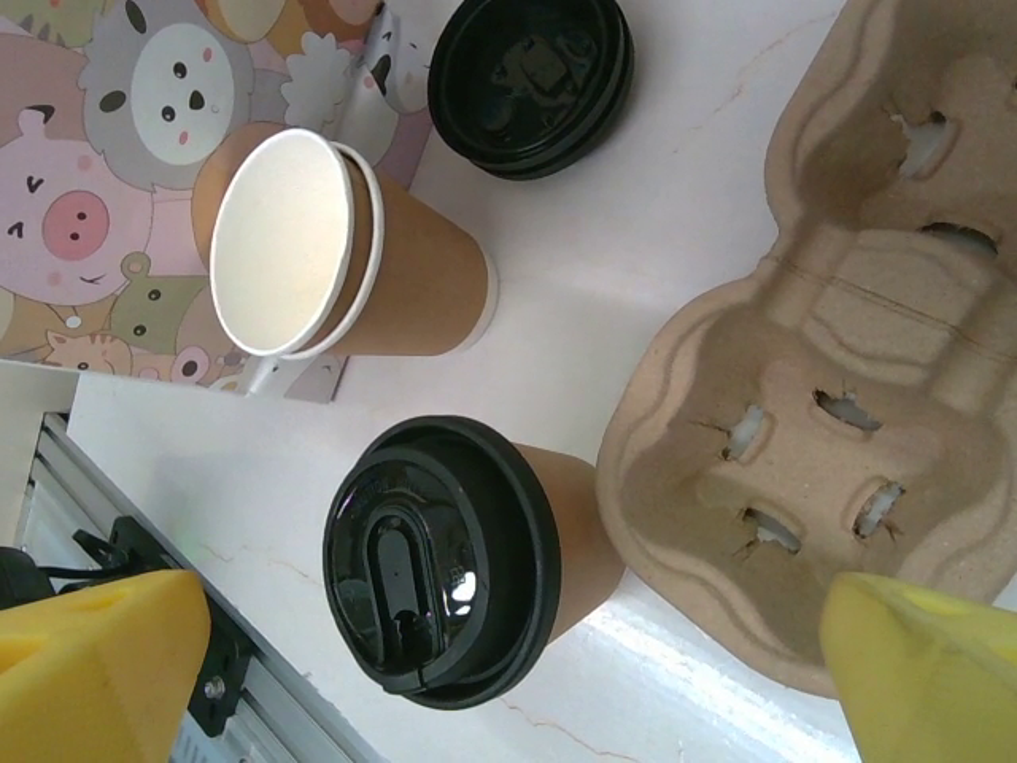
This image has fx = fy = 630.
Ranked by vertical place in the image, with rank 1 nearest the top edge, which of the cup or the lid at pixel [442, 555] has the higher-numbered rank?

the lid

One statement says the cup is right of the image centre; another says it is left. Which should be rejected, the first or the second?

the first

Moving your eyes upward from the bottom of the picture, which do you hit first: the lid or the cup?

the lid

